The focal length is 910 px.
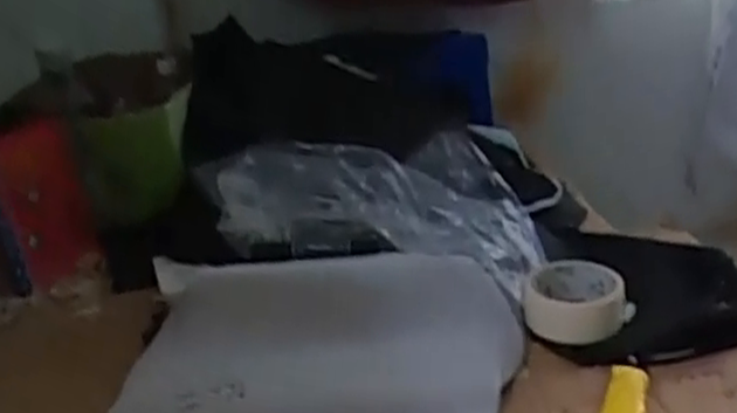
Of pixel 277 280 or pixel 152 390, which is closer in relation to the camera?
pixel 152 390

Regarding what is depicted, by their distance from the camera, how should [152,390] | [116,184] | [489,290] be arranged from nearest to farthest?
[152,390] → [489,290] → [116,184]

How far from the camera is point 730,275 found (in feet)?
2.836

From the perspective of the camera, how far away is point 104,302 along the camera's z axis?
100.2 cm

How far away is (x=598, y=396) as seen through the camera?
2.546 ft

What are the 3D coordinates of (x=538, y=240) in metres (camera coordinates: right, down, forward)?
(0.182, 0.036, 0.974)

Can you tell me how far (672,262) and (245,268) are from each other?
437 mm

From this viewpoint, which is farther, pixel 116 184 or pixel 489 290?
pixel 116 184

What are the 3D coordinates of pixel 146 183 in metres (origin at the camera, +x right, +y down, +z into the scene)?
(-0.240, -0.025, 0.992)

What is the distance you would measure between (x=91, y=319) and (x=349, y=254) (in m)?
0.286

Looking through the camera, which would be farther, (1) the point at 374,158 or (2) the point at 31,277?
(2) the point at 31,277

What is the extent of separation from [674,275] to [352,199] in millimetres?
335

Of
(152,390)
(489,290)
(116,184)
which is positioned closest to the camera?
(152,390)

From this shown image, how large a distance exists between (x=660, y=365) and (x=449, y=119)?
0.810 metres

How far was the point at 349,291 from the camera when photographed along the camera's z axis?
3.021 feet

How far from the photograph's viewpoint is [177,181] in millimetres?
973

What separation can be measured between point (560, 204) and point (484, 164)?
0.111m

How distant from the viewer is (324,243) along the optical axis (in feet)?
3.141

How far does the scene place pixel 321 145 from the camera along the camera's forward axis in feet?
3.157

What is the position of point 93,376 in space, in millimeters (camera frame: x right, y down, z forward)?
(-291, 179, 957)

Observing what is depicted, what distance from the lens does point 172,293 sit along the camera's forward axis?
0.949 metres

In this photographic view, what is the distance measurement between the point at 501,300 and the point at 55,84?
0.584 meters

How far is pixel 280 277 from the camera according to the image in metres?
0.926
